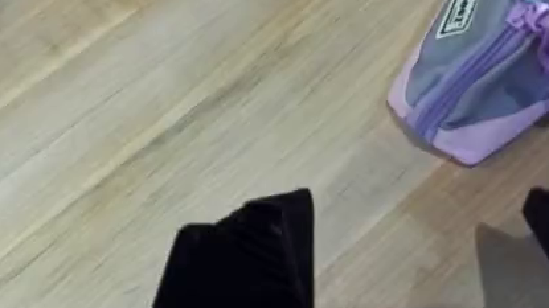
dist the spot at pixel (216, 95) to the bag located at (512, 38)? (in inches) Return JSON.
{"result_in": 7.3}
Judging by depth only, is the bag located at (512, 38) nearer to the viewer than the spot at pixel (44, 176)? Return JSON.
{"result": true}
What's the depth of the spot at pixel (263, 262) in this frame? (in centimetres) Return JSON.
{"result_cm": 14.8}
